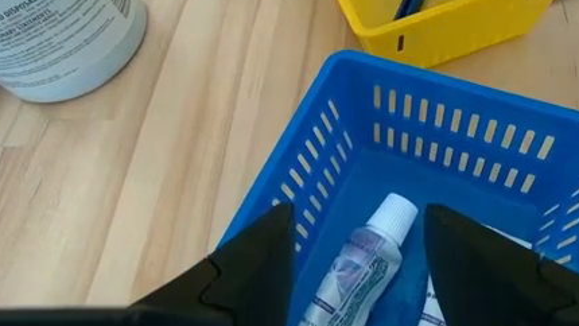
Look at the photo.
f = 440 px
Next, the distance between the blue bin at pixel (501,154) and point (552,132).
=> 2.5 cm
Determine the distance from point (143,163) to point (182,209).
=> 4.1 cm
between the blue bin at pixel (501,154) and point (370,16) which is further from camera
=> Point (370,16)
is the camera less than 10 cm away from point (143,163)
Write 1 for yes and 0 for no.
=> 0
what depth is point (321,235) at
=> 20.5 cm
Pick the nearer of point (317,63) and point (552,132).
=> Point (552,132)
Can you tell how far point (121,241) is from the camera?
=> 23.3 cm
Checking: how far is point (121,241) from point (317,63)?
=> 14.5 cm
